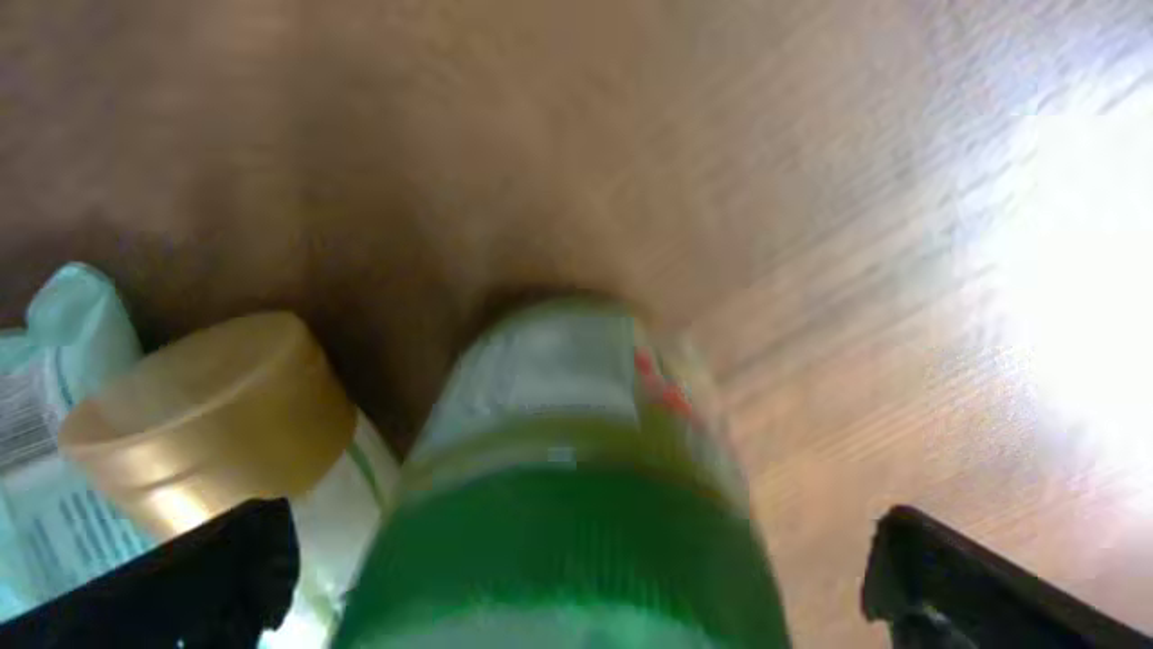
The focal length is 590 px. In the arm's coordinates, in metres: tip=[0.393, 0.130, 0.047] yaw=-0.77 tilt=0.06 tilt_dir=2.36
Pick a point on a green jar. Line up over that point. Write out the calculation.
Green jar: pixel (568, 487)
Going straight down, the gripper lands at: (585, 371)
Gap right in the image ≈ 0.000 m
Gap up in the image ≈ 0.016 m, after correcting for the viewing angle (in raw pixels, the point is below the landing spot)
Image right, in the arm's axes = (cos(yaw), sin(yaw)) = (cos(-0.77), sin(-0.77)) = (0.718, -0.696)
Image up, in the arm's axes = (-sin(yaw), cos(yaw)) = (0.696, 0.718)
Move = gap right × image right + gap up × image up = 0.000 × (0.718, -0.696) + 0.016 × (0.696, 0.718) = (0.011, 0.011) m
Target = tip + move = (0.393, 0.130) + (0.011, 0.011) = (0.404, 0.141) m
Distance to move = √(0.011² + 0.011²) = 0.016 m
Lined up already (within 0.02 m)? 0.016 < 0.02, so yes
